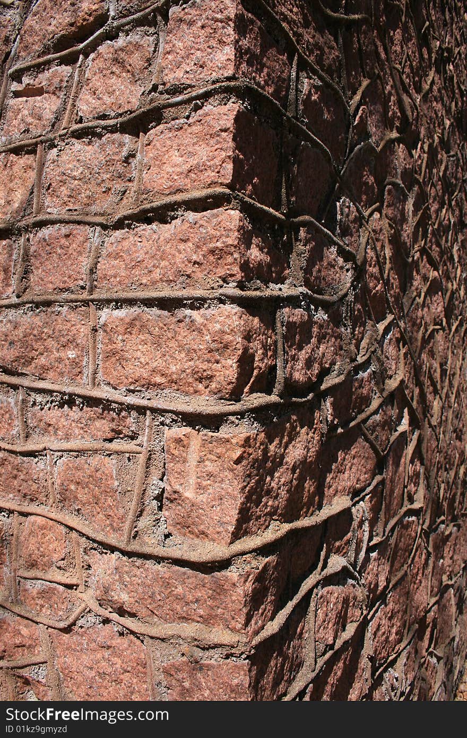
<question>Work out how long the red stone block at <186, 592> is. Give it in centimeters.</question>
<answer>Around 40.0 centimeters.</answer>
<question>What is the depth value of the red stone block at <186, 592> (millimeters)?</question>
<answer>Around 1522 millimeters.</answer>
